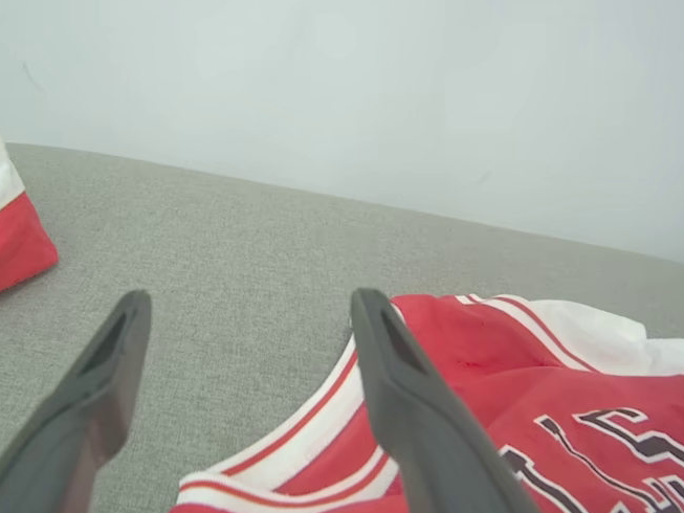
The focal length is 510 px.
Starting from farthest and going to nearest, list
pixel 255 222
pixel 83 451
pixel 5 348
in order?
1. pixel 255 222
2. pixel 5 348
3. pixel 83 451

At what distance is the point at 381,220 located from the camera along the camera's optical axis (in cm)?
48.3

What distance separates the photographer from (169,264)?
1.113 ft

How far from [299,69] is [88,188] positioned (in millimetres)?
320

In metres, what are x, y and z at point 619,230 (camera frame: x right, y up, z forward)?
(0.375, 0.033, 0.772)

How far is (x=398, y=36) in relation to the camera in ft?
2.054

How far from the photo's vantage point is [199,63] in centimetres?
61.3

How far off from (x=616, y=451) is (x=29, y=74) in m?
0.699

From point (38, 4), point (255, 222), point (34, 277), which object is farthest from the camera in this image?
point (38, 4)

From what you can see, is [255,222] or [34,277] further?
[255,222]

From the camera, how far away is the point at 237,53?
61.4cm

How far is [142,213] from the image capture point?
0.394 m

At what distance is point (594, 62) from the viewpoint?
0.662 meters

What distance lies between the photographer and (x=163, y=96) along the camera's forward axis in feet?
2.056

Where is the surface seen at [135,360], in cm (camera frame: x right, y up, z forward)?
(-3.9, -2.0, 9.1)

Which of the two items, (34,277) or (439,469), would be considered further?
(34,277)

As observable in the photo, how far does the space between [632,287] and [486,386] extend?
0.274 meters

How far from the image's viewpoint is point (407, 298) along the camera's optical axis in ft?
1.100

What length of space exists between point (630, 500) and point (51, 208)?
15.61 inches

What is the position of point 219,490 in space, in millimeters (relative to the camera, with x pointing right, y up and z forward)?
(-52, -102, 209)

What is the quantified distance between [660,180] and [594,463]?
62.1cm

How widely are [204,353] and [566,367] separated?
196 millimetres
